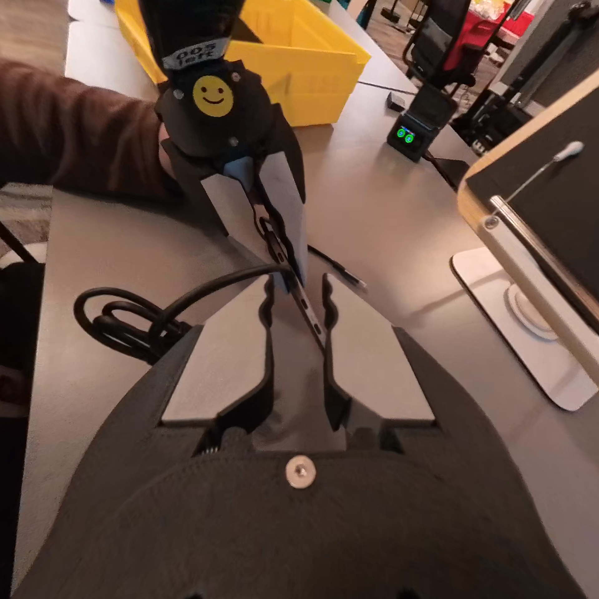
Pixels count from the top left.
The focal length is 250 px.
**How much distance separates the camera from the brown sleeve at (81, 129) (centimeters)?**
21.3

**Figure out the depth difference between the yellow bin at (308, 65) and the closer spot at (314, 382)
Give it in centimeters.**
11.3

**If I'm looking through this camera, how far away is the spot at (535, 314) (centimeters)?**
33.8

